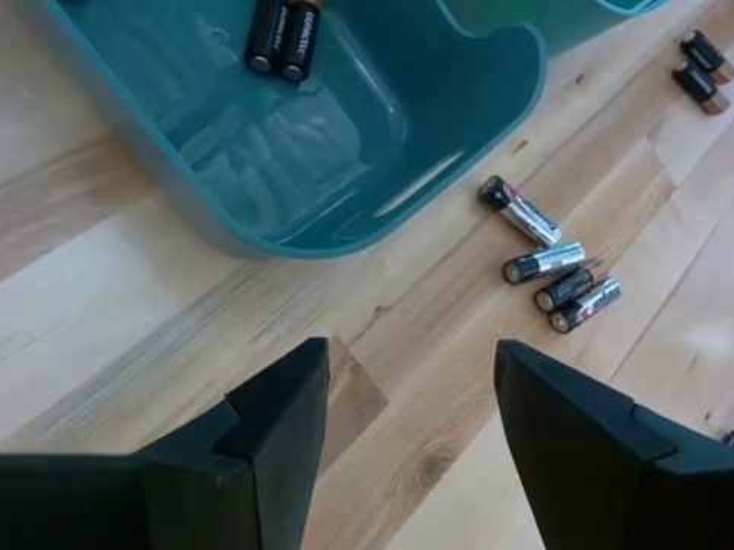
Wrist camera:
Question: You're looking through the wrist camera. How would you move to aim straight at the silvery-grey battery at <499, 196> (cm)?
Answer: right: 5.6, up: 1.0

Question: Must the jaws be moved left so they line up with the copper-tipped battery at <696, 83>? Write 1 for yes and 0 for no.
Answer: 0

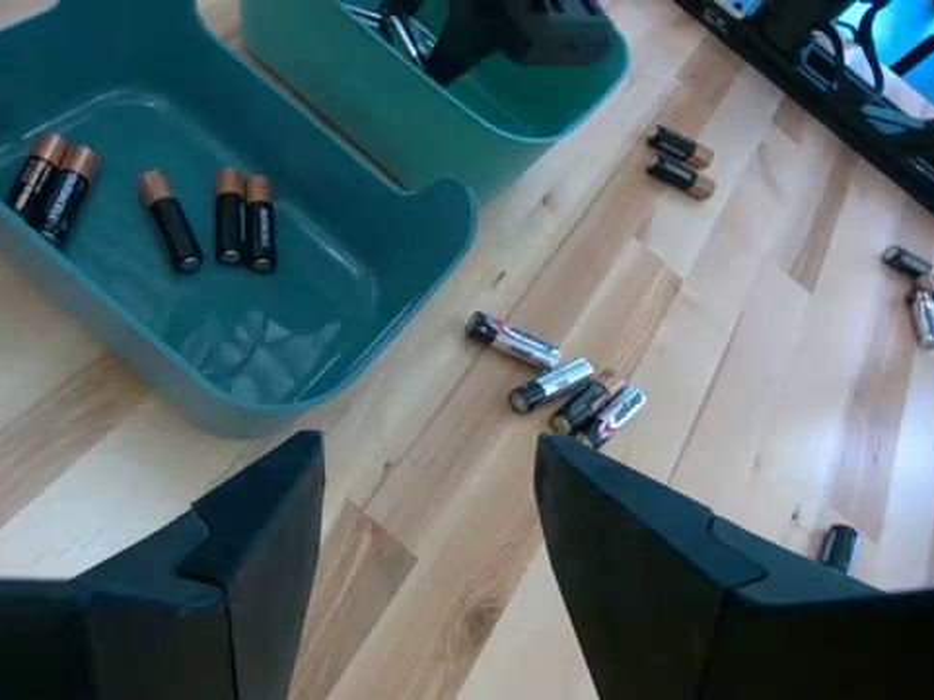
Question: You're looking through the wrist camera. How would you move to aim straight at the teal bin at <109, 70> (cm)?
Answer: left: 13.9, up: 8.2

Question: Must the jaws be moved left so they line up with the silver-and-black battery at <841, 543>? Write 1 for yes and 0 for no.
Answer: 0

